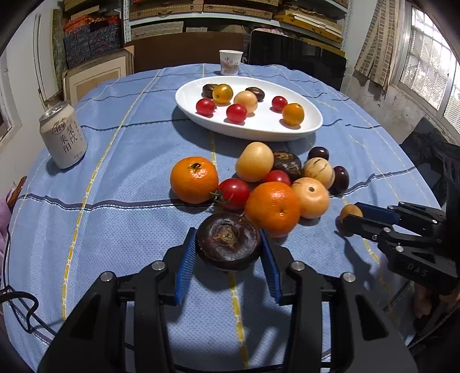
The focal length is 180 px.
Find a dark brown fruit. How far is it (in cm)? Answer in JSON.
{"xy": [229, 240], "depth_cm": 10.5}
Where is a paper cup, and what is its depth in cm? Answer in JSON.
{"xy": [230, 58], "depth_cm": 41.6}
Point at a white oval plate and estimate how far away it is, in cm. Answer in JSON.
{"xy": [248, 130], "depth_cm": 19.2}
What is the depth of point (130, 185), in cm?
17.5
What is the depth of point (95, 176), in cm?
17.8
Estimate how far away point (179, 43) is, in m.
0.91
